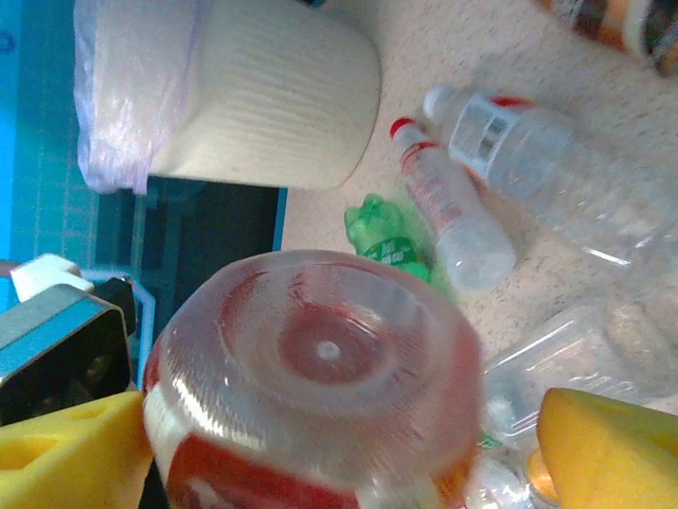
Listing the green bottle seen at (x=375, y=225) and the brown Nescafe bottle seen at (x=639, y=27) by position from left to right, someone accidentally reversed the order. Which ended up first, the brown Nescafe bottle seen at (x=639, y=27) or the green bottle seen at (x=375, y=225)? the brown Nescafe bottle
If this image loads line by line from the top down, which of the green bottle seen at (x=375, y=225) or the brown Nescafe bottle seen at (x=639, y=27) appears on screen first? the brown Nescafe bottle
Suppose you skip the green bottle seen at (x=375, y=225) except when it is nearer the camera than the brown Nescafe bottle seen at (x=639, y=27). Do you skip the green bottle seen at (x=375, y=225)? yes
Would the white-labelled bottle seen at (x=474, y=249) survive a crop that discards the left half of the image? yes
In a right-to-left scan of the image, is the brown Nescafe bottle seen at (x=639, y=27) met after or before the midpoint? before
